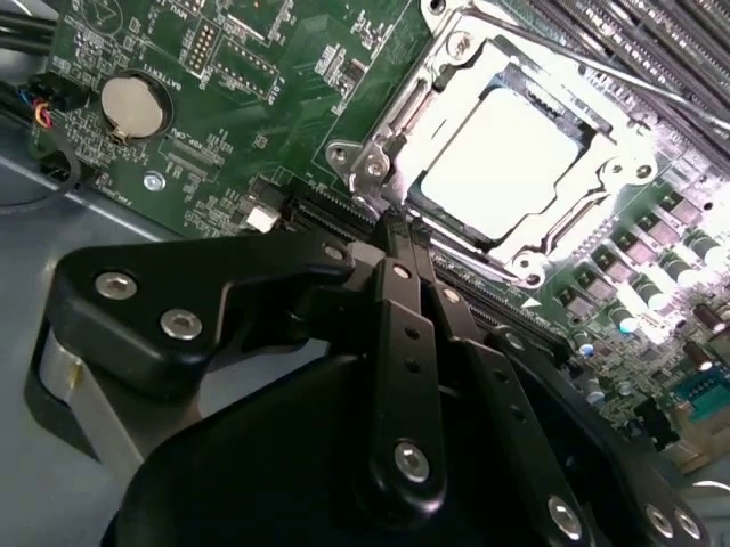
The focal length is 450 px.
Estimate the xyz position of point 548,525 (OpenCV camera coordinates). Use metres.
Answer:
(0.025, 0.035, 0.062)

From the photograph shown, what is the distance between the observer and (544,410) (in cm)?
10.2

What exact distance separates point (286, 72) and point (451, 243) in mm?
84

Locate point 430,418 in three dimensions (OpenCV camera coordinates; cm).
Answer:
(1.1, 2.3, 7.1)

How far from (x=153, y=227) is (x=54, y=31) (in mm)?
70

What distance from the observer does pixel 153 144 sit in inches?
6.31

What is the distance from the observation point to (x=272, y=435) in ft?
0.216

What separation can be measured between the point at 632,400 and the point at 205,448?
229 millimetres

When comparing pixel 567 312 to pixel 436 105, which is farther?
pixel 567 312

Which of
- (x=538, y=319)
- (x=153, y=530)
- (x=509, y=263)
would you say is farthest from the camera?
(x=538, y=319)

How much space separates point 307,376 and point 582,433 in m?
0.060

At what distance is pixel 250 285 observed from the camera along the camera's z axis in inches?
3.55

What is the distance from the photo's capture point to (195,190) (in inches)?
6.67

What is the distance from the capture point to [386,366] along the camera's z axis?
0.258ft

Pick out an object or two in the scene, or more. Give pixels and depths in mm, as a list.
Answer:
- cpu (502, 158): 152 mm
- cover (592, 147): 150 mm

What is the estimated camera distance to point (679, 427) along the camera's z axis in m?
0.211

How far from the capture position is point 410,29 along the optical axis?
0.139m

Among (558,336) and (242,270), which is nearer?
(242,270)
